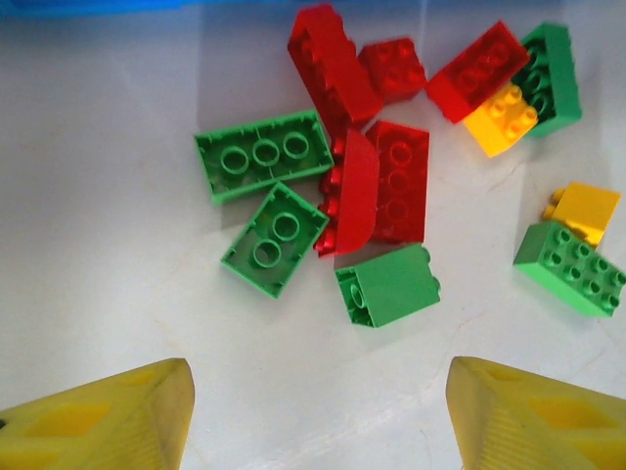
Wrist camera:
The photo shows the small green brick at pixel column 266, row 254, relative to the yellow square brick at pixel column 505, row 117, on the left.
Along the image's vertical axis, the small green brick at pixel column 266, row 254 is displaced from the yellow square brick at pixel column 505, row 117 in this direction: down.
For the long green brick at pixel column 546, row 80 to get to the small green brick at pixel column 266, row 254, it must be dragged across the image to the left.
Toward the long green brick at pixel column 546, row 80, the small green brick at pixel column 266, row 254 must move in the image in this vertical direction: up.
